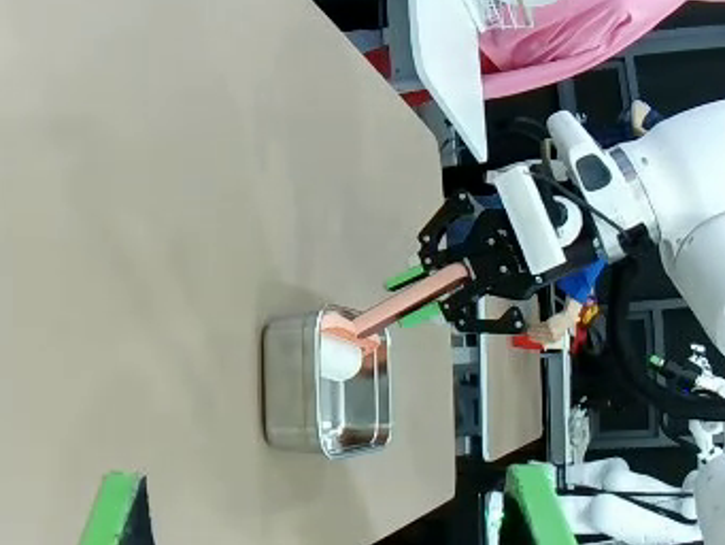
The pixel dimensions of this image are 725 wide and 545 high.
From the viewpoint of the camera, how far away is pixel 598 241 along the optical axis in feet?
1.972

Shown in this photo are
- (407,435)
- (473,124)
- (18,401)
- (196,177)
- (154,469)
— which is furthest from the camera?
(473,124)

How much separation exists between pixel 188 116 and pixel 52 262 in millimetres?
191

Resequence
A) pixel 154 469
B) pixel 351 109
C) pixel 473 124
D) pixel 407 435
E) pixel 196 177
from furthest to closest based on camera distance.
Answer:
pixel 473 124 → pixel 407 435 → pixel 351 109 → pixel 196 177 → pixel 154 469

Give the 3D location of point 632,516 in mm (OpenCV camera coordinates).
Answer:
(756, 669, 1983)

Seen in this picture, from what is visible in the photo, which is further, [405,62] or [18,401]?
[405,62]

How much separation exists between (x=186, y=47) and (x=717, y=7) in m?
5.111

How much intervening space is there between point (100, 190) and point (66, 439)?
0.497 ft

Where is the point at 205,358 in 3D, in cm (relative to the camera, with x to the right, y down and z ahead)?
(-11.3, 6.2, 54.8)

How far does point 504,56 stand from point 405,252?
1404 millimetres

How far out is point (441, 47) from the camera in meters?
1.467

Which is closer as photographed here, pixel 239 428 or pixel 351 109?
pixel 239 428

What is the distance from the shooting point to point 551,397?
320.2 cm

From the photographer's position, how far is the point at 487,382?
7.072ft

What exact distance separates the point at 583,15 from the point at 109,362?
196.4 centimetres

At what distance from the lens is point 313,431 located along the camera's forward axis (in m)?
0.594

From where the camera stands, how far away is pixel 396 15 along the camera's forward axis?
1364mm

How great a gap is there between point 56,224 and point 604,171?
400mm

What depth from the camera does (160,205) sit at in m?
0.511

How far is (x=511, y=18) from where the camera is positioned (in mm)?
2009

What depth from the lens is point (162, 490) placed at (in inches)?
18.82

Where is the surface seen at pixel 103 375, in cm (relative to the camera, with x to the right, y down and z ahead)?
(-15.3, 6.1, 43.6)

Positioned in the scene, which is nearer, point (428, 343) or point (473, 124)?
point (428, 343)
